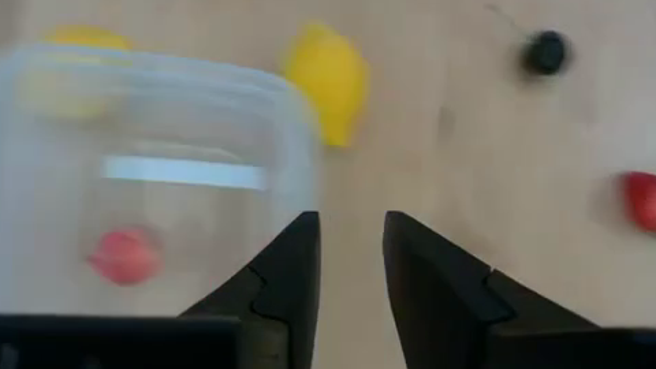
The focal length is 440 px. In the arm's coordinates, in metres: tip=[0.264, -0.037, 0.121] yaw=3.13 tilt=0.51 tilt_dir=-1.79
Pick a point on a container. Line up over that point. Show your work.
Container: at (115, 138)
Going straight down, the gripper lands at: (292, 227)
Gap right in the image ≈ -0.093 m
Gap up in the image ≈ 0.045 m
Image right, in the arm's axes = (cos(yaw), sin(yaw)) = (cos(3.13), sin(3.13)) = (-1.000, 0.012)
Image up, in the arm's axes = (-sin(yaw), cos(yaw)) = (-0.012, -1.000)
Move = gap right × image right + gap up × image up = -0.093 × (-1.000, 0.012) + 0.045 × (-0.012, -1.000) = (0.092, -0.046) m
New position = tip + move = (0.264, -0.037) + (0.092, -0.046) = (0.356, -0.083) m
Length of the move = √(0.092² + (-0.046)²) = 0.103 m
Lined up already (within 0.02 m)? 0.103 ≥ 0.02, so no
